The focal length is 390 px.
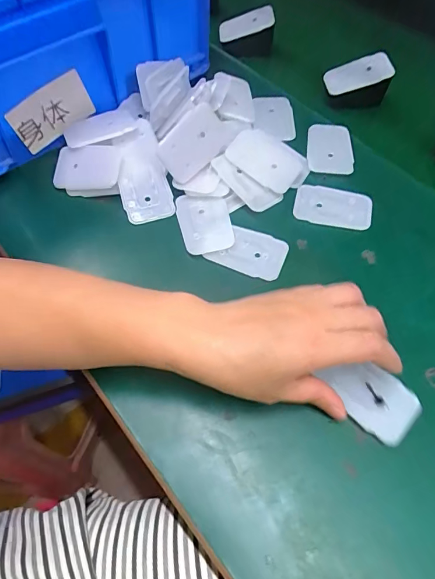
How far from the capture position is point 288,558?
0.23 meters

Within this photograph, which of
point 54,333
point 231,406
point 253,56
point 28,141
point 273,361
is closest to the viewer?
point 273,361

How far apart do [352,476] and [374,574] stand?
0.05m

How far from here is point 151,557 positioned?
30.0 cm

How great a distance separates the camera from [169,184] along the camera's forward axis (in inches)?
14.55

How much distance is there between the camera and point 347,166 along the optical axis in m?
0.39

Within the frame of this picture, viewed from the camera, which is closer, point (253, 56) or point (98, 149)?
point (98, 149)

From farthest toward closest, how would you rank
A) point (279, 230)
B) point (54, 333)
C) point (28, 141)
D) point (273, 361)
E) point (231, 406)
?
point (28, 141)
point (279, 230)
point (231, 406)
point (54, 333)
point (273, 361)

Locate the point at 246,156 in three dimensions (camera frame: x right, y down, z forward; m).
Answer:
(0.028, -0.127, 0.379)

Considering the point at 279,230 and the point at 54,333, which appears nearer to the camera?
the point at 54,333

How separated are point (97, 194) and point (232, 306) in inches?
7.75

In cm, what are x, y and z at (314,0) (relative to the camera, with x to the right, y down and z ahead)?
(12.0, -35.8, 48.9)

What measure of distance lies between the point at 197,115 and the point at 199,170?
0.05 m

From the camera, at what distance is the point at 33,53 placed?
320 millimetres

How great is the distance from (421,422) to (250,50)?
478 mm

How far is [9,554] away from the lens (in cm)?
31.9

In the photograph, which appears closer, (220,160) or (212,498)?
(212,498)

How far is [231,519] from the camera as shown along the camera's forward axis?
9.55 inches

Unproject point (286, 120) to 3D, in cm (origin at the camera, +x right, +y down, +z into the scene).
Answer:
(7.5, -18.4, 43.0)

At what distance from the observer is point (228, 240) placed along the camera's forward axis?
0.34 m

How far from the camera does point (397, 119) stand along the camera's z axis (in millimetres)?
513

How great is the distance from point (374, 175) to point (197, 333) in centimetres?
26.3

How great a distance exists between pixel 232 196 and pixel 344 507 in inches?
10.35
